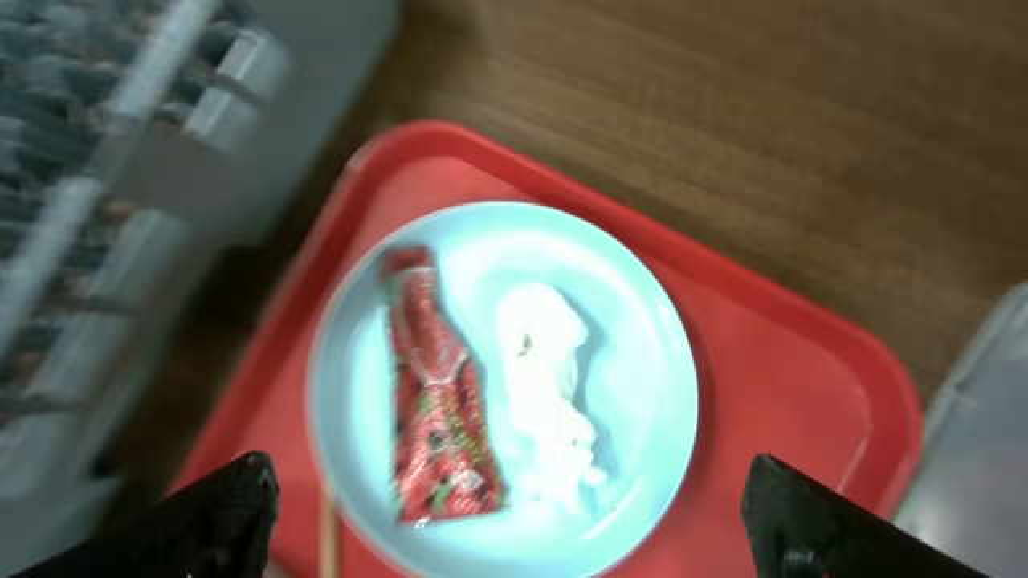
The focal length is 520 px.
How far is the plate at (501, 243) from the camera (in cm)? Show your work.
True size ≈ 18.5 cm
Edges: (309, 389), (696, 389)
Apparent size = 696 − 309 = 387 px
Distance = focal length × true size ÷ apparent size = 520 × 18.5 ÷ 387 = 24.9 cm
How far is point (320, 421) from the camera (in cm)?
25.9
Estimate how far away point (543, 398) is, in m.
0.258
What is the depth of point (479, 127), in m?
0.283
